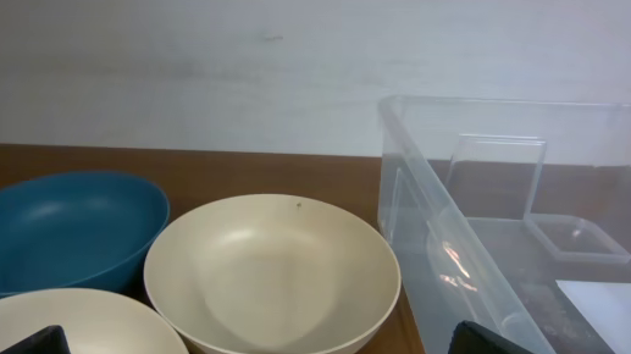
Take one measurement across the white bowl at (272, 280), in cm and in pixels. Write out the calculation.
Real span ≈ 18.4 cm
Opposite edges: (145, 285), (399, 285)
Span in pixels = 399 - 145 = 254 px
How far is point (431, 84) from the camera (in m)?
0.559
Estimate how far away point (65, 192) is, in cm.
44.7
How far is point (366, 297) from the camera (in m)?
0.312
